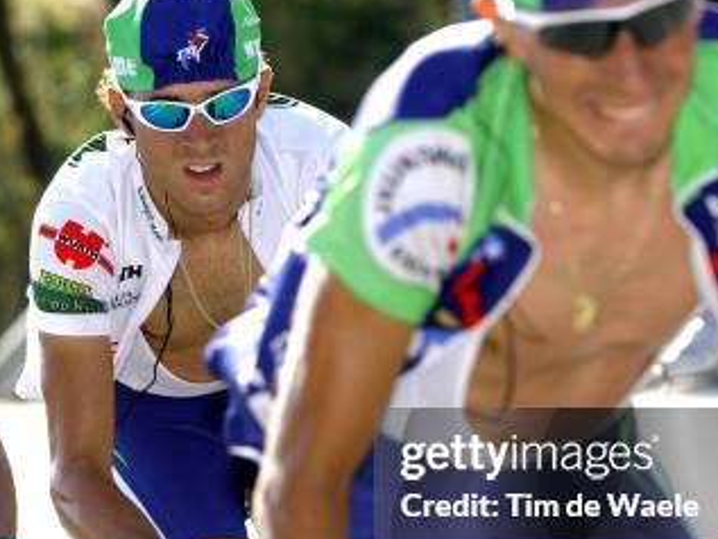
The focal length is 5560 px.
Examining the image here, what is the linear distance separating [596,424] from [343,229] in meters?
1.36

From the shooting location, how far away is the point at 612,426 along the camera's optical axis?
30.7ft

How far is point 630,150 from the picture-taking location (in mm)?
7949

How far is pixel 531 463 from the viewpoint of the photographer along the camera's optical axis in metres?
9.56

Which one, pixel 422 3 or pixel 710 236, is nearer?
pixel 710 236

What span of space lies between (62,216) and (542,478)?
2.91m

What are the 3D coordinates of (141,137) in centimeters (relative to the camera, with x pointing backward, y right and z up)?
(-1220, -48, 29)

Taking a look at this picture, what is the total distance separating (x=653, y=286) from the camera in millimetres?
8542

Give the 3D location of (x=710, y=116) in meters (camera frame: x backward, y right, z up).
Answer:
(-8.25, 0.52, 0.23)

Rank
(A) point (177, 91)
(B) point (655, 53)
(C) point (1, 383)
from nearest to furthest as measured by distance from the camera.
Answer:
(B) point (655, 53) → (A) point (177, 91) → (C) point (1, 383)

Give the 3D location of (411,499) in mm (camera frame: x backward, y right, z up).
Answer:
(-9149, 86, -379)

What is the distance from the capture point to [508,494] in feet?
31.4

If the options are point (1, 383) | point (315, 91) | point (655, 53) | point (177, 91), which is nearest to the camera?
point (655, 53)

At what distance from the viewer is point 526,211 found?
8227mm

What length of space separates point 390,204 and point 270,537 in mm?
536

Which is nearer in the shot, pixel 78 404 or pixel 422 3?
pixel 78 404

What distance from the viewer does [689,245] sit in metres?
8.39

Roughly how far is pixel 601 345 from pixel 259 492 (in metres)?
0.75

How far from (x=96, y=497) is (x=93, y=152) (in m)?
1.03

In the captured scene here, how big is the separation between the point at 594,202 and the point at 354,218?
552 mm

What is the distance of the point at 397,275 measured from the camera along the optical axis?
790 centimetres

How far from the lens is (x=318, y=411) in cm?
795

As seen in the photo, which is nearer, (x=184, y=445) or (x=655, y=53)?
(x=655, y=53)
